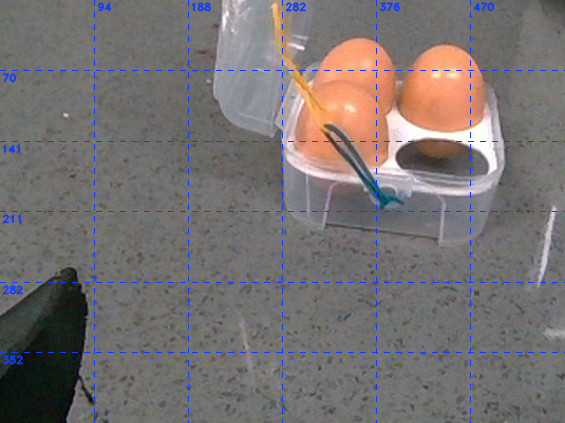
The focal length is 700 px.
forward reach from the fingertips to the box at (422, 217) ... 17.1 cm
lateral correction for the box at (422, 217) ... right
